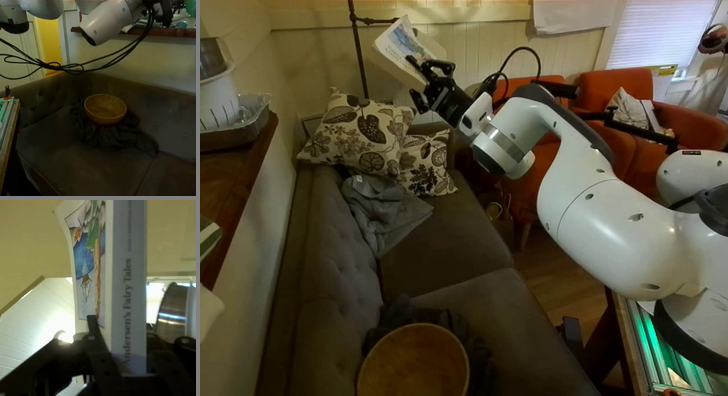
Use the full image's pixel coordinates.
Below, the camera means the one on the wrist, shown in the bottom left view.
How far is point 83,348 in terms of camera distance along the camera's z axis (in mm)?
119

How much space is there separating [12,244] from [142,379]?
1.145m

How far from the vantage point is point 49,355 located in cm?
10.3

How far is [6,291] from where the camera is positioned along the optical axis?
932 millimetres

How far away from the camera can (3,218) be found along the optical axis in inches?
49.16

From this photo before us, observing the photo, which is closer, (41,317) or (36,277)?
(36,277)

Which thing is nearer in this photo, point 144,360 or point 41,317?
point 144,360

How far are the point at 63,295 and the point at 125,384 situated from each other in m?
2.378

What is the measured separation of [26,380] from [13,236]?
117.5 centimetres

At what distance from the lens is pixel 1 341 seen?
1.615 metres

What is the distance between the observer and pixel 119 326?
0.366 feet

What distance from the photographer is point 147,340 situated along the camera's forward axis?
0.413ft

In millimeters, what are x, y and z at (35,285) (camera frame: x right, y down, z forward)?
(-278, -55, 903)

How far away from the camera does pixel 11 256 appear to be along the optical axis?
103.7 cm

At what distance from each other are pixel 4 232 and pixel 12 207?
216 mm

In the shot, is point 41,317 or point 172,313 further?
point 41,317

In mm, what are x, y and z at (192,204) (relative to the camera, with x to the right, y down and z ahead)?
(316, -317, 747)
